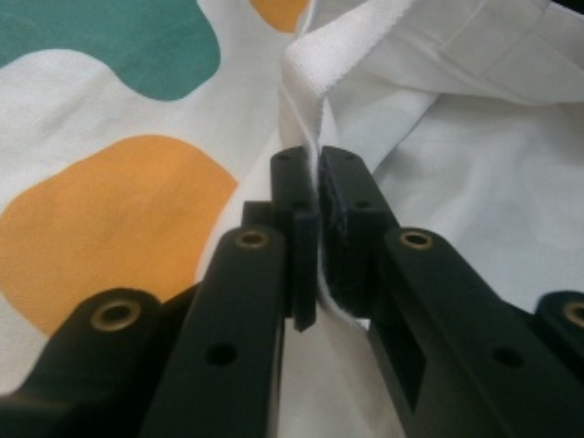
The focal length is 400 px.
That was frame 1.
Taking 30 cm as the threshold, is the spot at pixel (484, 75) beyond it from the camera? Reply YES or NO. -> NO
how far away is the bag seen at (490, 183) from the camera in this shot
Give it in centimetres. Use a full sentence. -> In this image, the depth of the bag seen at (490, 183) is roughly 19.2 cm.
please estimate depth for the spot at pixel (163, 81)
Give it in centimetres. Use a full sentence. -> In this image, the depth of the spot at pixel (163, 81) is roughly 18.0 cm.
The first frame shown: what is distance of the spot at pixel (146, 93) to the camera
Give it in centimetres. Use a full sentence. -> The camera sees the spot at pixel (146, 93) at a depth of 17.4 cm.
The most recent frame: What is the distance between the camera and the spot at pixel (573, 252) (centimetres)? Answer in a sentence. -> The camera's distance to the spot at pixel (573, 252) comes out to 19.7 cm.
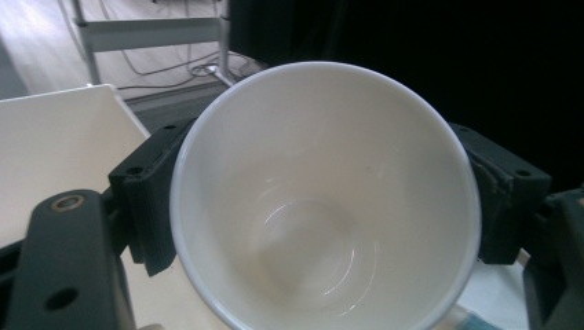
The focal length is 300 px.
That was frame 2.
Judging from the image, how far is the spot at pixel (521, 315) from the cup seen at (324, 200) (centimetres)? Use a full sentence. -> The spot at pixel (521, 315) and the cup seen at (324, 200) sit about 35.3 cm from each other.
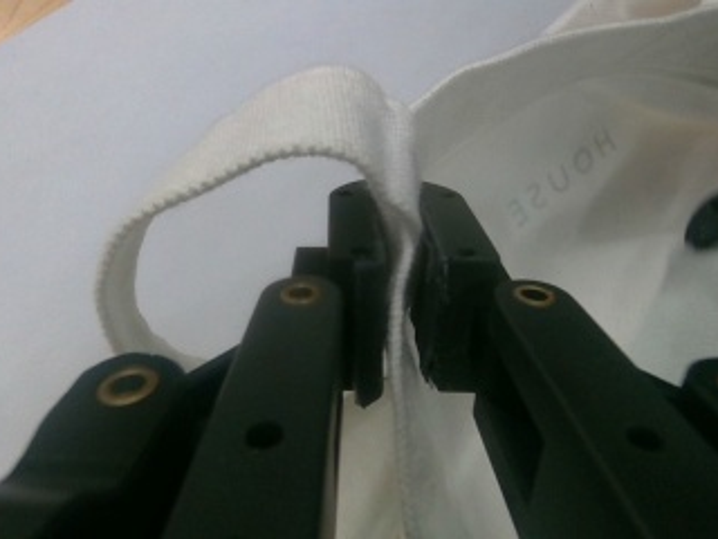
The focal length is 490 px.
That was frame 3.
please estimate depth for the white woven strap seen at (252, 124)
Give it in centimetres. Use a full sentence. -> Measured from the camera, the white woven strap seen at (252, 124) is 9.3 cm away.
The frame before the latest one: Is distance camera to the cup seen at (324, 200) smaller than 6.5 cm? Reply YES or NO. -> NO
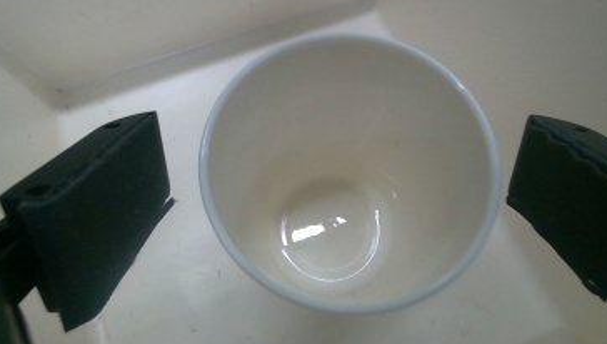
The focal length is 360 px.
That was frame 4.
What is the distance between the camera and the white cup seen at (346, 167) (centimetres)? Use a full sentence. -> From the viewpoint of this photo, the white cup seen at (346, 167) is 17.0 cm away.
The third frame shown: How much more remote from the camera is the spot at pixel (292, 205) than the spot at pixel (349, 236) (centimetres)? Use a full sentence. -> Compared with the spot at pixel (349, 236), the spot at pixel (292, 205) is farther from the lens by 11.1 cm.
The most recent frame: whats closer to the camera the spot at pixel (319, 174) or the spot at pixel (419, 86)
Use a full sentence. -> Weighing the spot at pixel (319, 174) against the spot at pixel (419, 86) for camera distance, the nearer is the spot at pixel (419, 86).
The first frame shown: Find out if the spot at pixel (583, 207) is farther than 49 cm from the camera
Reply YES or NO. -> NO
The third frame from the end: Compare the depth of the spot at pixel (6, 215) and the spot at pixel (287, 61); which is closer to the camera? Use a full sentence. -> Looking at the spot at pixel (6, 215) and the spot at pixel (287, 61), what sits nearer the lens is the spot at pixel (6, 215).
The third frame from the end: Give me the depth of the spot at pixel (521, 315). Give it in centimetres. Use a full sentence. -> The spot at pixel (521, 315) is at a depth of 32.9 cm.
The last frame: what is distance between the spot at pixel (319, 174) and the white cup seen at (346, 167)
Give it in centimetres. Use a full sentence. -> The white cup seen at (346, 167) lies at a distance from the spot at pixel (319, 174) of about 1.4 cm.
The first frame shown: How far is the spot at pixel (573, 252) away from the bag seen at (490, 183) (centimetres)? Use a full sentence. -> The distance from the spot at pixel (573, 252) to the bag seen at (490, 183) is 5.6 cm.
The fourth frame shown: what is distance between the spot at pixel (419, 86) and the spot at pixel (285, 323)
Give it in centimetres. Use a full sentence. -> From the spot at pixel (419, 86) to the spot at pixel (285, 323) it is 11.9 cm.
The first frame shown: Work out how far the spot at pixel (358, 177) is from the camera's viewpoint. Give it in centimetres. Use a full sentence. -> In camera coordinates, the spot at pixel (358, 177) has a depth of 9.8 cm.
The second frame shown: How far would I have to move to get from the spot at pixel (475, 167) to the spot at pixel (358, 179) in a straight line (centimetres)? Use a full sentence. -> The 3D distance between the spot at pixel (475, 167) and the spot at pixel (358, 179) comes to 4.1 cm.
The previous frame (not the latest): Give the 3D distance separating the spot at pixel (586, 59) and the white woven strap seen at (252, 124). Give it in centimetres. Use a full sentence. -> From the spot at pixel (586, 59) to the white woven strap seen at (252, 124) it is 12.0 cm.
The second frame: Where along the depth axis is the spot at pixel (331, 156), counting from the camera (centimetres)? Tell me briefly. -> The depth of the spot at pixel (331, 156) is 11.3 cm.
